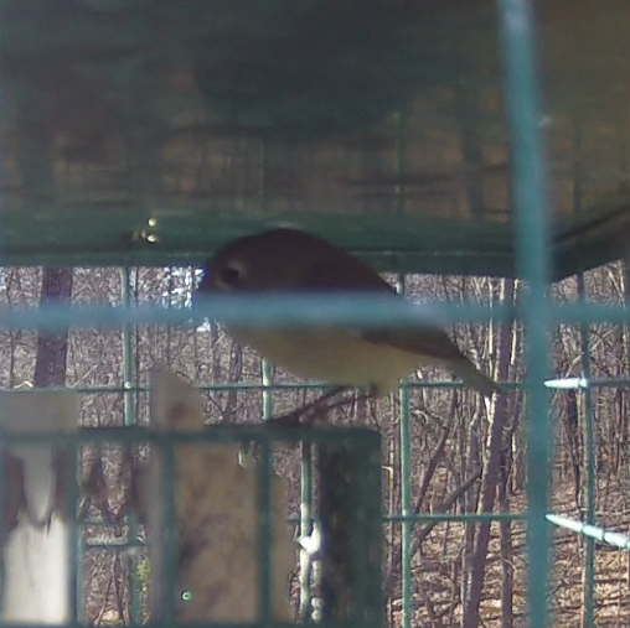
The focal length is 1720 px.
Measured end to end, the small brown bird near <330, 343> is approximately 4.1 inches.
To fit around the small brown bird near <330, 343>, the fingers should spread 1.7 inches.
